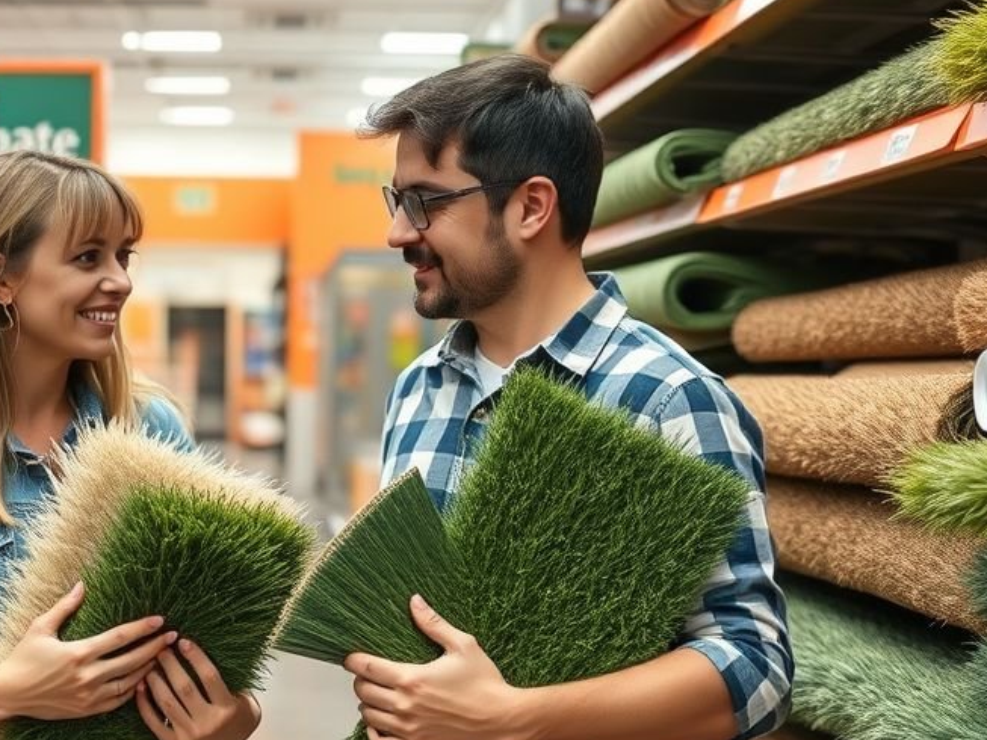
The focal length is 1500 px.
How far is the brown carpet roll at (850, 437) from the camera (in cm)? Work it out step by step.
Edge pixels: (729, 385), (968, 382)
Actual size ≈ 30.0 cm
Size in pixels = √((968 − 729)² + (385 − 382)²) = 239 px
Distance from the camera = focal length × actual size ÷ size in pixels = 1500 × 30.0 ÷ 239 = 188.3 cm
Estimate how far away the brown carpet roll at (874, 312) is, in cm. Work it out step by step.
Edge pixels: (732, 340), (986, 264)
Actual size ≈ 37.1 cm
Size in pixels = √((986 − 732)² + (340 − 264)²) = 265 px
Distance from the camera = focal length × actual size ÷ size in pixels = 1500 × 37.1 ÷ 265 = 210.0 cm
